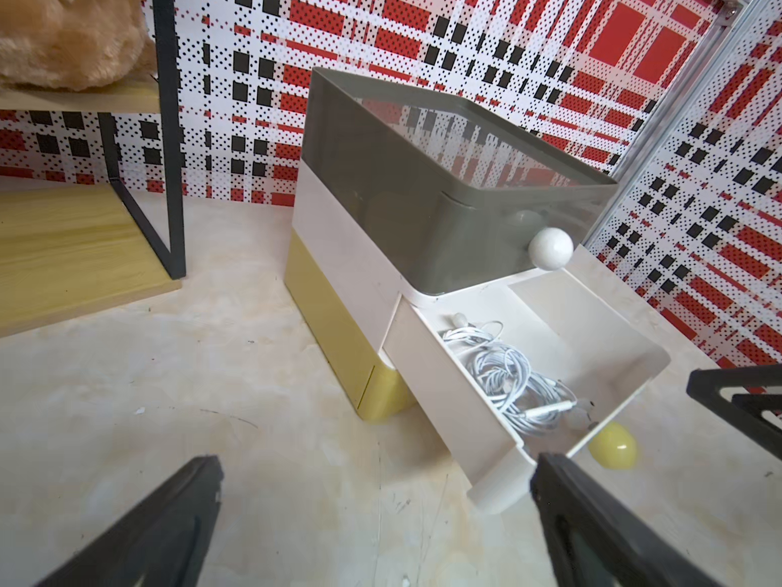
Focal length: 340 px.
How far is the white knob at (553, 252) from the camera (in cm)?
22.7
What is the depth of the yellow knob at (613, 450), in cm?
21.9
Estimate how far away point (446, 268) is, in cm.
20.6
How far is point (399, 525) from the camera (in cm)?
25.0
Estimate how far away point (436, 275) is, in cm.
20.8
